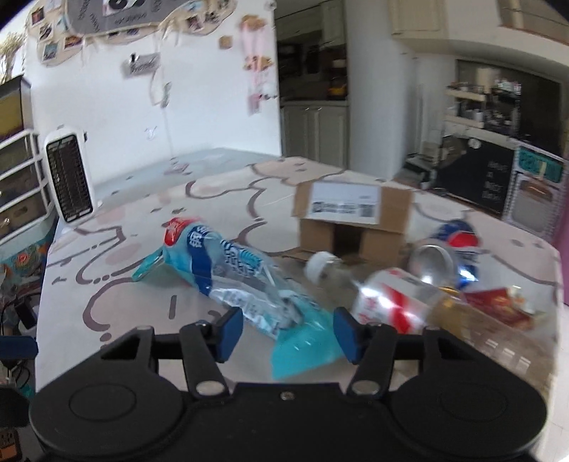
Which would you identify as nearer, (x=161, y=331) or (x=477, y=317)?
(x=477, y=317)

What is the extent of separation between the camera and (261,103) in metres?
1.157

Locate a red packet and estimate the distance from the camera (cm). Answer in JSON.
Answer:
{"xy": [497, 302], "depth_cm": 19.7}

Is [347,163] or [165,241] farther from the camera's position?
[347,163]

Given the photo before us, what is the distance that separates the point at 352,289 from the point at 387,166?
2.123 m

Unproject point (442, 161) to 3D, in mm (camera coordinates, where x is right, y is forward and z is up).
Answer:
(1170, 1742, 664)

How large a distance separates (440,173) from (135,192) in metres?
2.023

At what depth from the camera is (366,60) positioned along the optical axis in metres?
1.714

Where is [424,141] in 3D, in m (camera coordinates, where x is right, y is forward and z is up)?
(1.217, 2.070, 0.965)

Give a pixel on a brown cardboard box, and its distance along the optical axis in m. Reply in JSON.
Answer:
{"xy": [356, 216], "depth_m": 0.262}

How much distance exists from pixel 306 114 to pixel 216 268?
2644 mm

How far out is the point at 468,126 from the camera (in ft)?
4.747

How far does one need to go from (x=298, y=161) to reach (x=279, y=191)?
0.796ft

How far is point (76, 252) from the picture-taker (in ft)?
1.167

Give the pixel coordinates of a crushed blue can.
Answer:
(455, 245)

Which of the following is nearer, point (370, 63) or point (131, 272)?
point (131, 272)

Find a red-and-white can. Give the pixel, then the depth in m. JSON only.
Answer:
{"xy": [391, 302], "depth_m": 0.165}

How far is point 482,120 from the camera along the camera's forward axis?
53.99 inches

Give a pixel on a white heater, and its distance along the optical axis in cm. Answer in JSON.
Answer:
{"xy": [69, 177], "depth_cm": 38.2}

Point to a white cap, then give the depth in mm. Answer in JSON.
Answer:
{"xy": [319, 267], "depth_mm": 238}

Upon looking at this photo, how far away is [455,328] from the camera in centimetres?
14.2

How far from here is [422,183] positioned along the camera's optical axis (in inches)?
76.82

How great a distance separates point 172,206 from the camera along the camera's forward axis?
0.495 metres
